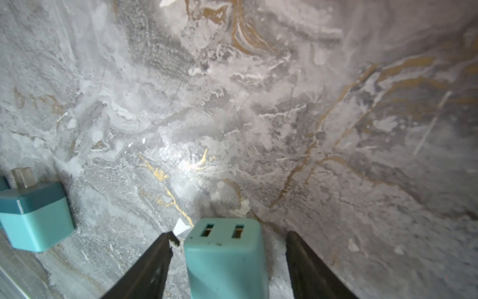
Question: what sideways move puts the gripper in line with the teal plug seen at (224,258), in cm?
Answer: Around 0.4 cm left.

